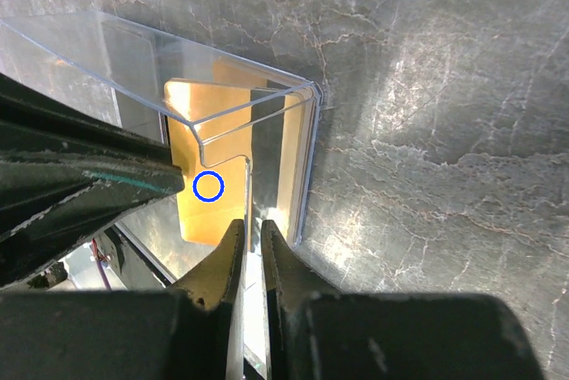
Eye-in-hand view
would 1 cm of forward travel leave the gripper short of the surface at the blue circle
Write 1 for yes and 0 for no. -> 1
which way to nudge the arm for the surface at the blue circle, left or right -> left
